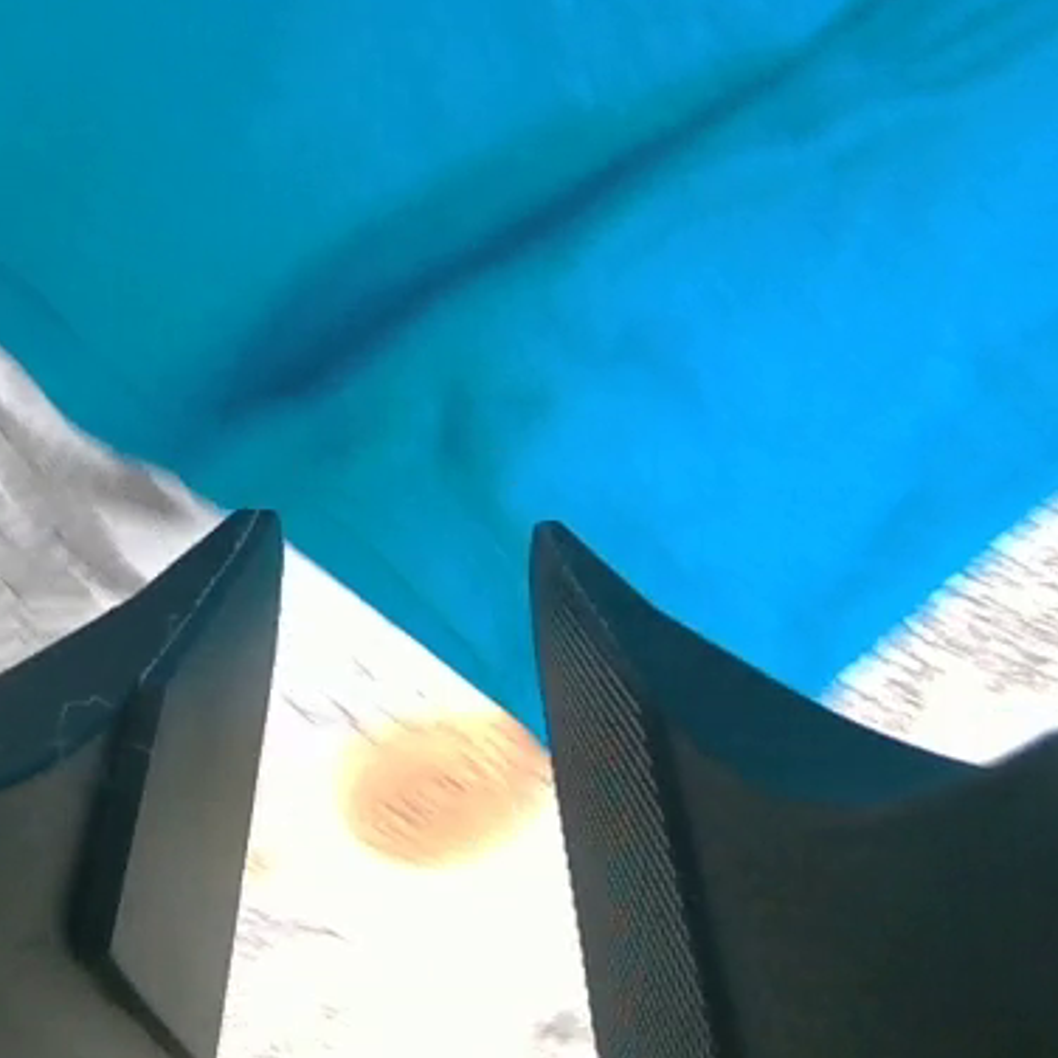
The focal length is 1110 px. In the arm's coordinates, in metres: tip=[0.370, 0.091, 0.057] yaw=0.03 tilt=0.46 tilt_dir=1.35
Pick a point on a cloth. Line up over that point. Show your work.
Cloth: pixel (718, 144)
Spot straight below the gripper: (368, 410)
Offset right in the picture: about 0.055 m
Offset up in the picture: about 0.043 m
Picture right, in the arm's axes = (cos(yaw), sin(yaw)) = (cos(0.03), sin(0.03)) = (1.000, 0.030)
Picture up, in the arm's axes = (-sin(yaw), cos(yaw)) = (-0.030, 1.000)
Move = offset right * picture right + offset up * picture up = 0.055 * (1.000, 0.030) + 0.043 * (-0.030, 1.000) = (0.054, 0.045) m
Target = tip + move = (0.370, 0.091) + (0.054, 0.045) = (0.424, 0.136) m
Distance to move = sqrt(0.054^2 + 0.045^2) = 0.070 m
Lined up already (within 0.02 m)? 0.070 >= 0.02, so no
